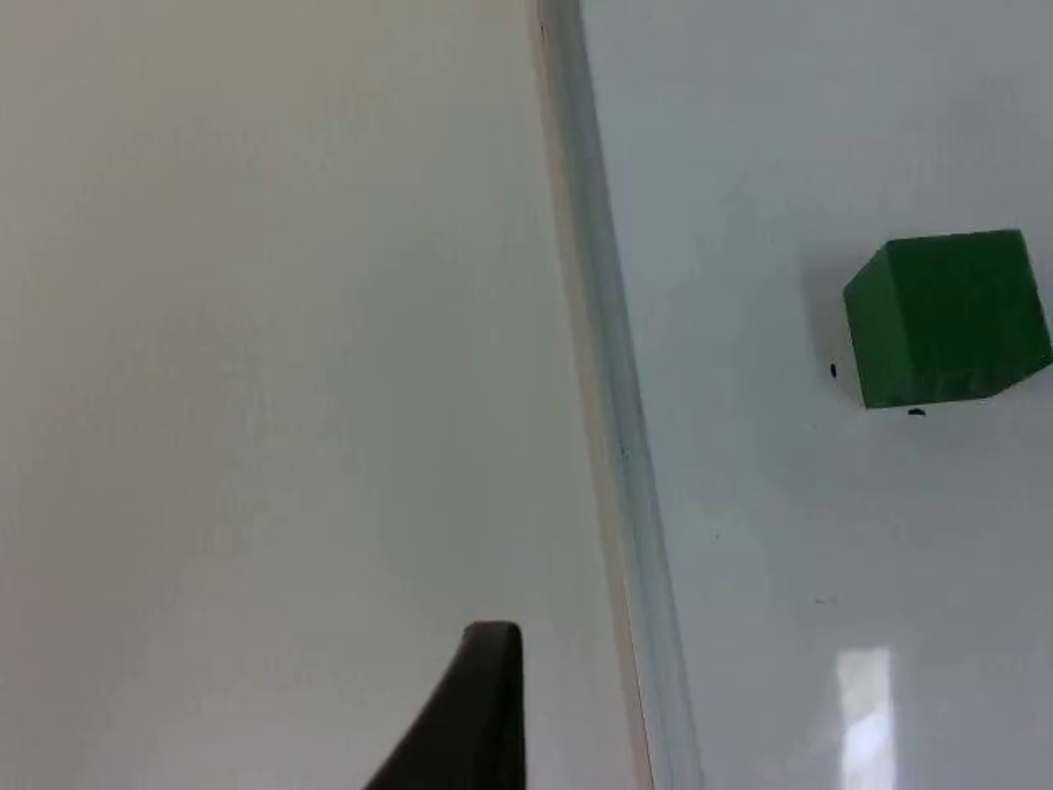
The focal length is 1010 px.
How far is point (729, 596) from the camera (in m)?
0.368
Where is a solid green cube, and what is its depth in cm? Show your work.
Location: (945, 308)
Endpoints: (932, 237), (961, 399)
Apparent size = √((961 - 932)² + (399 - 237)²) = 165 px
Actual size ≈ 6.0 cm
Depth = focal length · actual size / apparent size = 1010 · 6.0 / 165 = 36.7 cm
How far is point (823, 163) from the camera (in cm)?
41.8
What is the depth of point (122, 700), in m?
0.351
